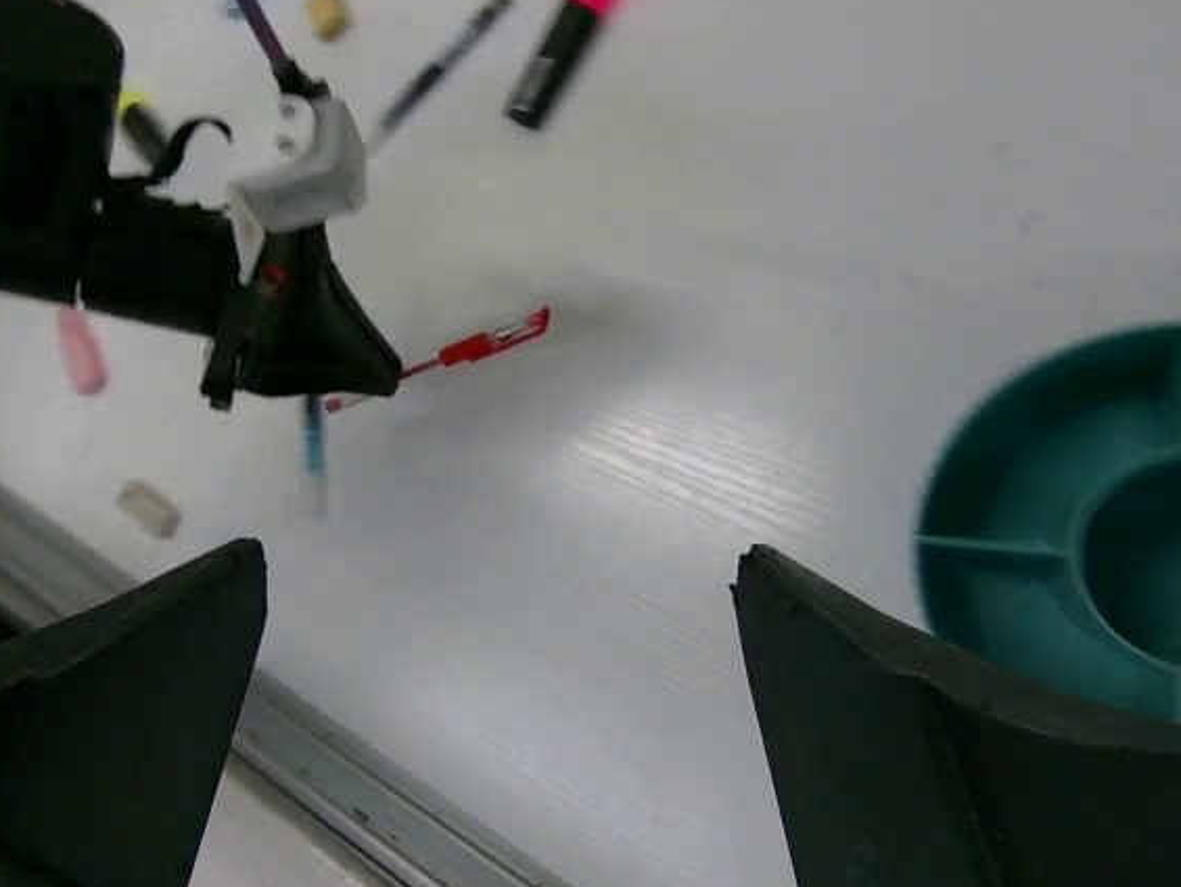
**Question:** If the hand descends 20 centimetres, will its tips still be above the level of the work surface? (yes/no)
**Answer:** Yes

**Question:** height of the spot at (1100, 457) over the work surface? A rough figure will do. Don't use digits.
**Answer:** Three centimetres

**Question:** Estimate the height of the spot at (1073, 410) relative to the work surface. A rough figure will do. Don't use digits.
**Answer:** Five centimetres

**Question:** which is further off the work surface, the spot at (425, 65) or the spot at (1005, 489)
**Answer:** The spot at (1005, 489)

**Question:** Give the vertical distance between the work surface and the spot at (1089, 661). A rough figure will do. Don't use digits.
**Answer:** Two centimetres

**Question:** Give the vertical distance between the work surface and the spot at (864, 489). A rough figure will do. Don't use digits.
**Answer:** Zero centimetres

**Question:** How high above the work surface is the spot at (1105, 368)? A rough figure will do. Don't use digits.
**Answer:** Seven centimetres

